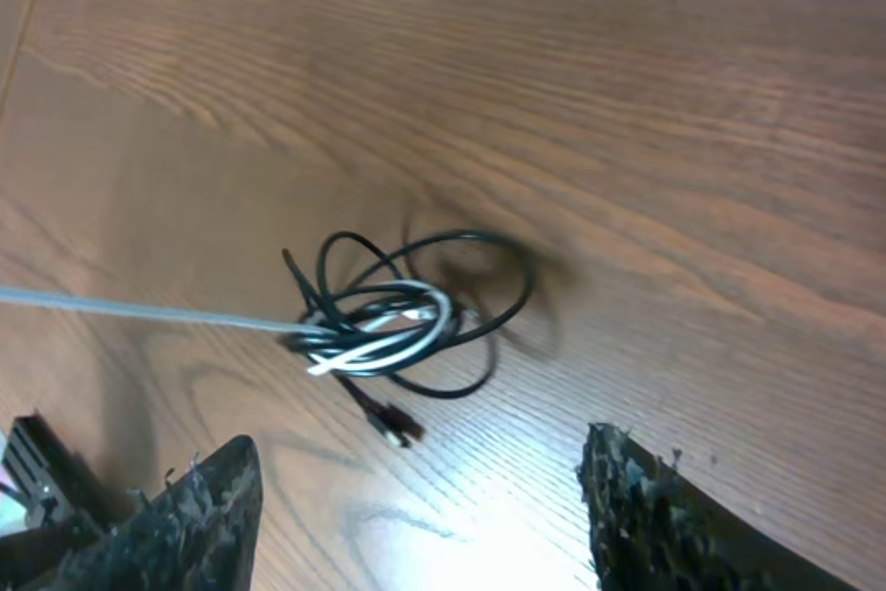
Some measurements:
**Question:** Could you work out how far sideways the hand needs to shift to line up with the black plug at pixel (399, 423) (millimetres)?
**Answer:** 7 mm left

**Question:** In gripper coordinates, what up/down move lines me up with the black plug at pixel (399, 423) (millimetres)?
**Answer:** 154 mm down

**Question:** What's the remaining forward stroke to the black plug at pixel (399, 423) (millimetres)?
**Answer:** 214 mm

